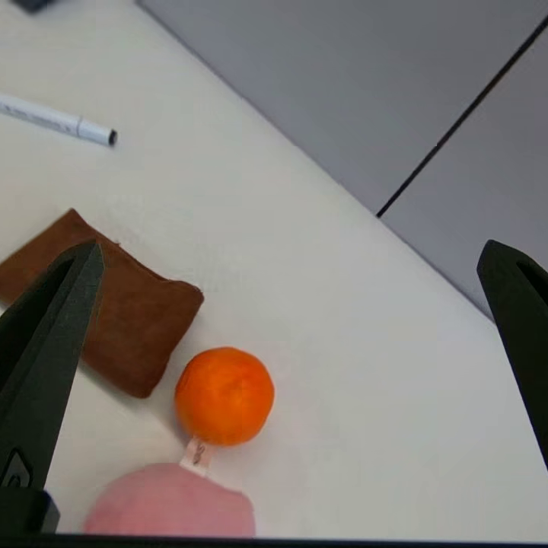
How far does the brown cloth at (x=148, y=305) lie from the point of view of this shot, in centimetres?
40.3 cm
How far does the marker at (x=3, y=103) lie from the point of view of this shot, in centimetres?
50.3 cm
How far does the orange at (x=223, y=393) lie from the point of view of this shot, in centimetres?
35.6 cm
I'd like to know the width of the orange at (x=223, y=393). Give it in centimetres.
7.1 cm
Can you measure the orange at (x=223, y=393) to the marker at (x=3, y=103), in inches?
15.0 in
